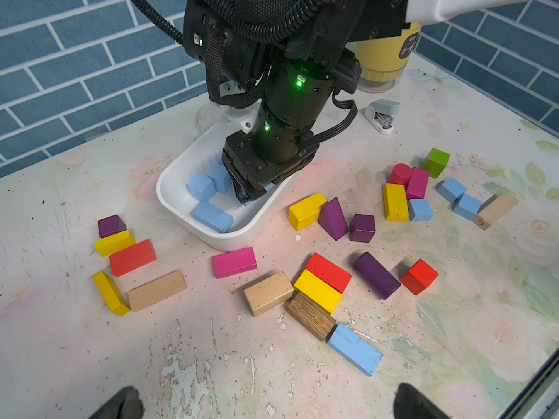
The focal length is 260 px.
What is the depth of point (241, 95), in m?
0.23
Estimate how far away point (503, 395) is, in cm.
30.4
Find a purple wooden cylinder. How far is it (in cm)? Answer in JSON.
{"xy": [367, 267], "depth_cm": 34.8}
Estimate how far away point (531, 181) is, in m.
0.45
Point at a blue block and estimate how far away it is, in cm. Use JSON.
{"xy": [362, 355], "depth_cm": 30.9}
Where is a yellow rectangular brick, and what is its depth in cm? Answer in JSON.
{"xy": [115, 242], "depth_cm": 37.8}
